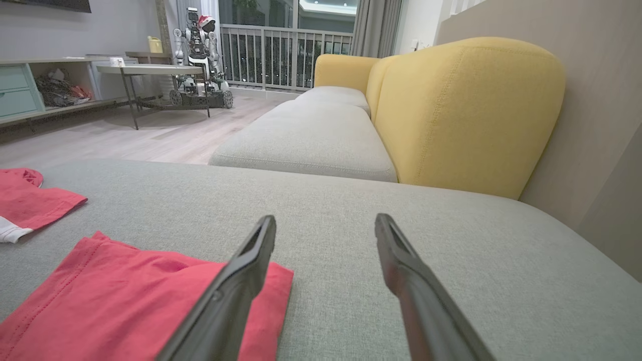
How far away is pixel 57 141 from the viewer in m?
1.669

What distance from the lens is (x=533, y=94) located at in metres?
0.523

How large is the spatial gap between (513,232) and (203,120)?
2.607 meters

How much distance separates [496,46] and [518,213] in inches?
14.02

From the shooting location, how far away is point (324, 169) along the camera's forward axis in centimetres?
68.8

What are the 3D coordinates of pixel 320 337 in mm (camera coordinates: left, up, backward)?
(1, -134, -213)

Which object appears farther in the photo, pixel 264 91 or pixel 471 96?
pixel 264 91

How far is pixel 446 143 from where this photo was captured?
60.0 cm

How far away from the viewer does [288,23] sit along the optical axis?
3.809m

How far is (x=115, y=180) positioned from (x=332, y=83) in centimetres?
275.3

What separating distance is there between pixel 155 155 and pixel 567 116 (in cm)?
190.0

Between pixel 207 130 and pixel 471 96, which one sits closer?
pixel 471 96

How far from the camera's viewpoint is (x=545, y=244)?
14.12 inches

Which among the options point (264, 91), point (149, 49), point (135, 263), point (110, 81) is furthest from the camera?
point (264, 91)

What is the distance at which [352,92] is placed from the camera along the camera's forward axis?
7.927ft

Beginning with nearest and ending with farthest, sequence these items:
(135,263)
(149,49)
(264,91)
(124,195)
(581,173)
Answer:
(135,263), (124,195), (581,173), (149,49), (264,91)

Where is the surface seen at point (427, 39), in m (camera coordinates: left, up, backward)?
(-0.778, 1.027, -1.803)

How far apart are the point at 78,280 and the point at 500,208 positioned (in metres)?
0.600

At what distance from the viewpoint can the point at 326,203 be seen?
396 mm

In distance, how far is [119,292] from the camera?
0.197m

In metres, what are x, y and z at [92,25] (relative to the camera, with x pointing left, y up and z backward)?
(2.238, 1.517, -2.316)

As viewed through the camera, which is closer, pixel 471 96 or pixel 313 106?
pixel 471 96

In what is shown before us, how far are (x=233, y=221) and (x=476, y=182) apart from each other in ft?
1.903
